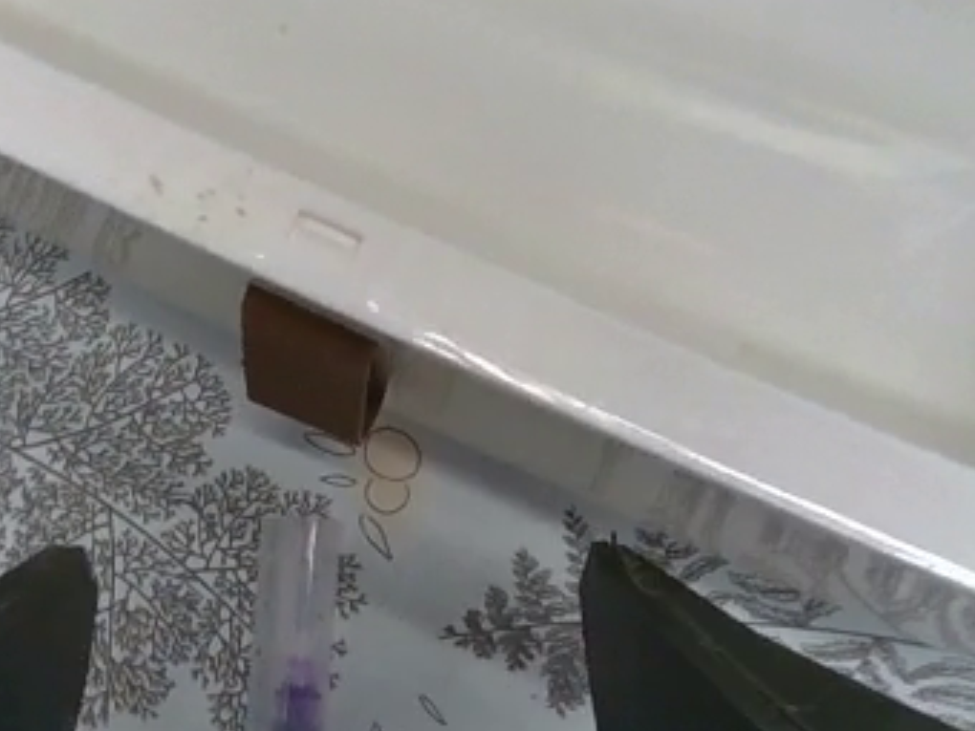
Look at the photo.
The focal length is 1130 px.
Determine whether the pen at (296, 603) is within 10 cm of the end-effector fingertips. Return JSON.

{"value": true}

